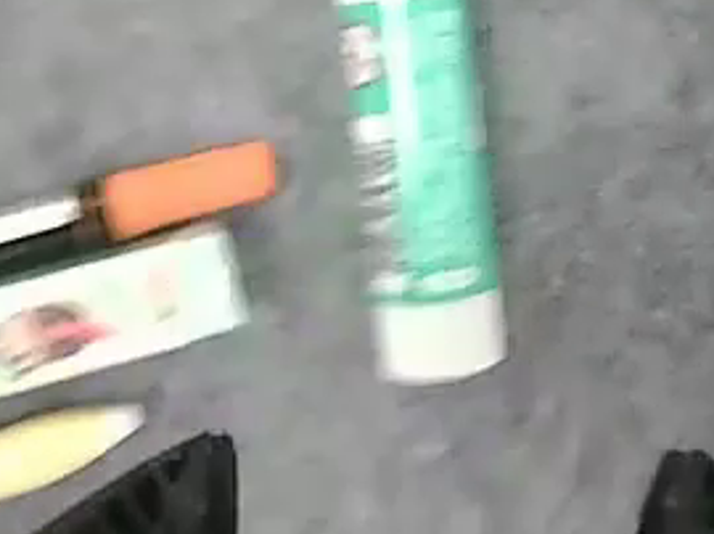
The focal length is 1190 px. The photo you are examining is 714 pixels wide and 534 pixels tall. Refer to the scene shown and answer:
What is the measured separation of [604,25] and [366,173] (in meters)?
0.051

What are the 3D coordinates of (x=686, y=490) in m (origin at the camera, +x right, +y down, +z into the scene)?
(0.033, 0.022, 0.119)

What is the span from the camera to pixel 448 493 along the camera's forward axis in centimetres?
21.3

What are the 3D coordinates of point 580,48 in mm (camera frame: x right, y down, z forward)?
(38, -37, 206)

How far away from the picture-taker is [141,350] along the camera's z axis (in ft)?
0.604

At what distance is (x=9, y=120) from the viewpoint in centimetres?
19.0

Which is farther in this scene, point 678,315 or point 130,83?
point 678,315

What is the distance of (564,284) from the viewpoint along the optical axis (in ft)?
0.693

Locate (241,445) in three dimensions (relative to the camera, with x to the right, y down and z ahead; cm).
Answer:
(-2.0, 3.1, 20.4)

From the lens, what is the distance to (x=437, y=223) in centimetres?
18.7

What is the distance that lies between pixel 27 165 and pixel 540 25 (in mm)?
89

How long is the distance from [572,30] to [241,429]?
8.9cm

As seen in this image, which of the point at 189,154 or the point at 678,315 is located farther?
the point at 678,315

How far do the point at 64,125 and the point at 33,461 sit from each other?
5.4 cm

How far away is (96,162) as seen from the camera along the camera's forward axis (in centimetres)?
19.3

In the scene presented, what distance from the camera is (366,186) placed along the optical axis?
202 millimetres

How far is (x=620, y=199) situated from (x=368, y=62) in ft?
0.181

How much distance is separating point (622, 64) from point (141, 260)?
0.090 meters

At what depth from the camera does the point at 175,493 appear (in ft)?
0.388

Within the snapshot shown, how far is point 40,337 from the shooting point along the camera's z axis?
181mm
